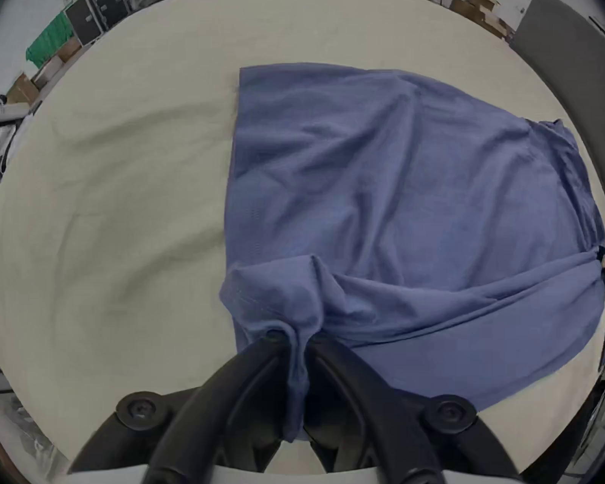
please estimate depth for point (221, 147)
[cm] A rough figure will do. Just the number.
14

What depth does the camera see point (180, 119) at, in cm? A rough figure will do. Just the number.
15

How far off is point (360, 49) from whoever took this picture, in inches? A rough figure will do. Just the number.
7

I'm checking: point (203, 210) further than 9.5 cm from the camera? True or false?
True

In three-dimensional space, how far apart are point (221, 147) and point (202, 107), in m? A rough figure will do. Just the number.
0.06

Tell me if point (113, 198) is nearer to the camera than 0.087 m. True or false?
False

